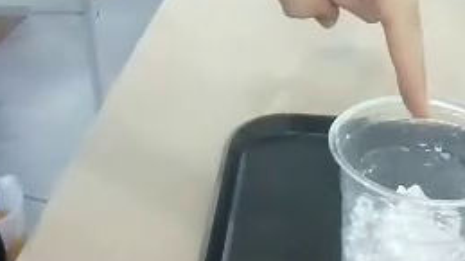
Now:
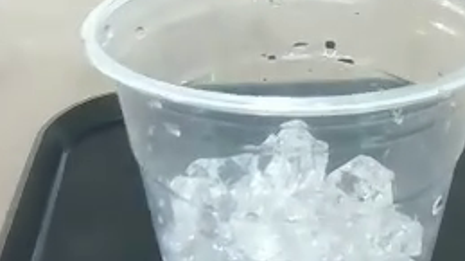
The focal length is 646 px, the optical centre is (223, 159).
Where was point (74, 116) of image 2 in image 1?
[251, 127]
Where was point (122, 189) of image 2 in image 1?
[287, 190]
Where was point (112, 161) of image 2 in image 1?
[278, 167]
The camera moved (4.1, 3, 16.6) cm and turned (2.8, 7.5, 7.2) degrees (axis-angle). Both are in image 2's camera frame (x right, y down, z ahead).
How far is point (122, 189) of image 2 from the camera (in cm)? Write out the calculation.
Same point in image 1: (287, 190)
Lens distortion: small
Without the rotation = (287, 190) rotated by (-2.8, -7.5, -7.2) degrees = (208, 219)
Disparity in x = 208 - 122 = 86 px
Pixels from centre = 208 - 223 = -15 px
Depth = (focal length * move right - pixels from centre * move ahead) / disparity = (646 * 4.1 - (-15) * 16.6) / 86 = (2648.6 - (-249)) / 86 = 2897.6 / 86 = 33.7 cm
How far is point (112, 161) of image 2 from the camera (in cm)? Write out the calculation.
Same point in image 1: (278, 167)
Lens distortion: small
Without the rotation = (278, 167) rotated by (-2.8, -7.5, -7.2) degrees = (196, 197)
Disparity in x = 196 - 112 = 84 px
Pixels from centre = 196 - 223 = -27 px
Depth = (focal length * move right - pixels from centre * move ahead) / disparity = (646 * 4.1 - (-27) * 16.6) / 84 = (2648.6 - (-448.2)) / 84 = 3096.8 / 84 = 36.9 cm
